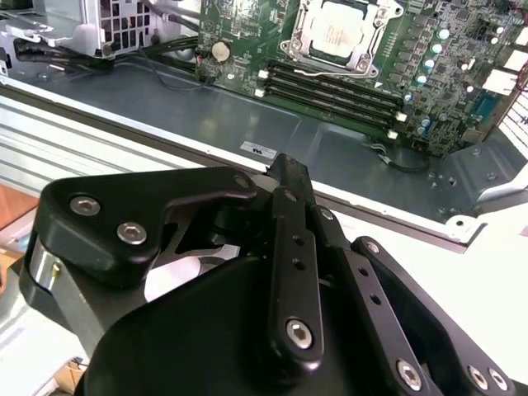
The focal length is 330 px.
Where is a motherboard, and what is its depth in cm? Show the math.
Pixel: (417, 74)
Opposite edges: (200, 77), (517, 77)
Size in pixels = 517 - 200 = 317 px
Real size: about 30.9 cm
Depth = focal length * real size / size in pixels = 330 * 30.9 / 317 = 32.2 cm
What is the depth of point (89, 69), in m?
0.330
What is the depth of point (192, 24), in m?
0.370
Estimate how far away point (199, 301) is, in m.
0.071
